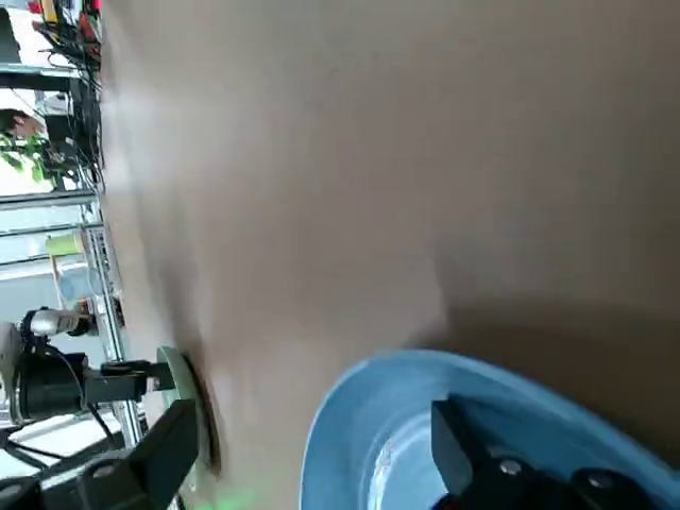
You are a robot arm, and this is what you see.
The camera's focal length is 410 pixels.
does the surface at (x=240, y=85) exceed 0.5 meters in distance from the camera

no

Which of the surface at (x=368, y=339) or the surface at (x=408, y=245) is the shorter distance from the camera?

surface at (x=408, y=245)

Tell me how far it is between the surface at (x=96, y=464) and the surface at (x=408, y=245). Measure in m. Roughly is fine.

0.11

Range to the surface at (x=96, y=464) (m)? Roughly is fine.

0.10

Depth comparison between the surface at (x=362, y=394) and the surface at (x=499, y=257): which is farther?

surface at (x=362, y=394)

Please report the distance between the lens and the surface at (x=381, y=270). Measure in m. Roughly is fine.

0.16

